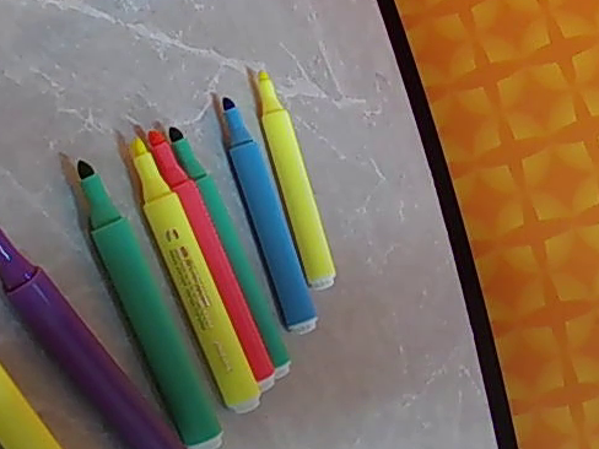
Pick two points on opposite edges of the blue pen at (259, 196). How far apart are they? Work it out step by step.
Actual size ≈ 12.3 cm
Edges: (226, 97), (305, 331)
Size in pixels = √((305 − 226)² + (331 − 97)²) = 247 px
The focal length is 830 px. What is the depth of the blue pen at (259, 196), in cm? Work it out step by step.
Depth = focal length × actual size / size in pixels = 830 × 12.3 / 247 = 41.3 cm
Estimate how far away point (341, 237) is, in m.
0.490
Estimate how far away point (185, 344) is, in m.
0.343
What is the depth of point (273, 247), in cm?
40.3
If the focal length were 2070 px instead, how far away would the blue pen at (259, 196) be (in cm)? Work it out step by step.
Depth = focal length × actual size / size in pixels = 2070 × 12.3 / 247 = 103.1 cm
